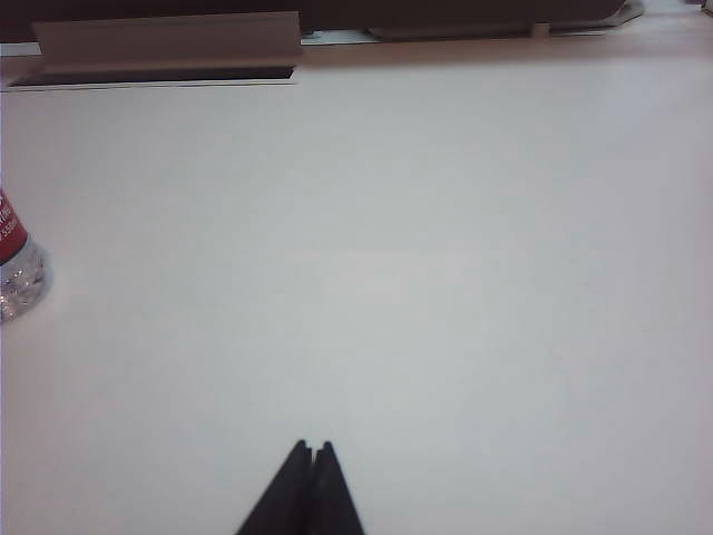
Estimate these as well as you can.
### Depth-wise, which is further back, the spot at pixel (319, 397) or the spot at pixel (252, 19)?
spot at pixel (252, 19)

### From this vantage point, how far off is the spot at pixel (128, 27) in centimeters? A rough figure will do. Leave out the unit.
67

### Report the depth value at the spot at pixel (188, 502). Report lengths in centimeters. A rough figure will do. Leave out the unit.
21

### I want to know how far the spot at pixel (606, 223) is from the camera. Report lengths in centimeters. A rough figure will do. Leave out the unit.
34

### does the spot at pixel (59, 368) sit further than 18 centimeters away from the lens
yes

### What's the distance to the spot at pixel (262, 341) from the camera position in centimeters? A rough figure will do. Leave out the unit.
28

